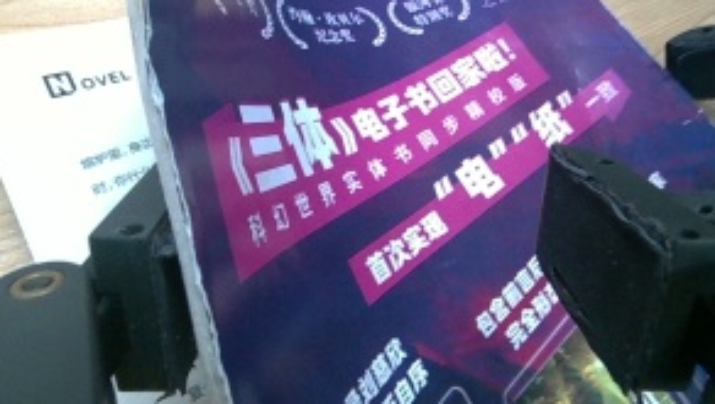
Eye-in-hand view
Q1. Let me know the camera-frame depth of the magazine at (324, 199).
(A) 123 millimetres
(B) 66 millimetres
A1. A

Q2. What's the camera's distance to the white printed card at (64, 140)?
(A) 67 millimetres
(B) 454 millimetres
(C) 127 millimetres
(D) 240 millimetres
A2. C

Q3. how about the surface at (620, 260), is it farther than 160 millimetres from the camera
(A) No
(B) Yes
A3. A

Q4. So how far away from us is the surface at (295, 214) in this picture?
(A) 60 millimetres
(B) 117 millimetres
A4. B

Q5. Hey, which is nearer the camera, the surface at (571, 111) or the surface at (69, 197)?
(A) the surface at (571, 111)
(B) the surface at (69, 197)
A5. B

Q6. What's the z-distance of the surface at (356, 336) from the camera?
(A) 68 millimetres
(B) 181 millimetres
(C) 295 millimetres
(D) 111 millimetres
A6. D

